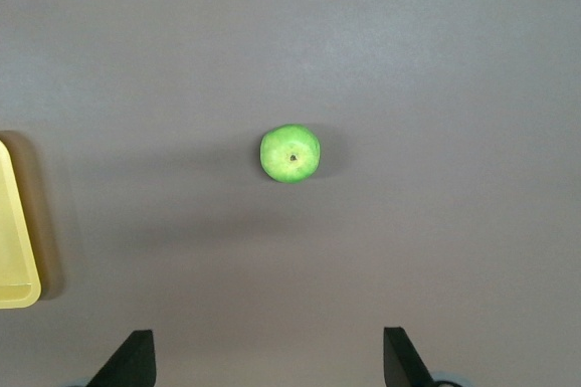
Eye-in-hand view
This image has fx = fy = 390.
How far is it, along the gripper's heading, from the fingertips to the apple at (291, 153), in inches? 12.9 in
How far left or right should I steer the arm to line up with the apple at (291, 153), in inches? 0.4 in right
Need the vertical delta between the gripper's pointing axis and the apple at (291, 153) in gripper coordinates. (in inches) 2.8 in up
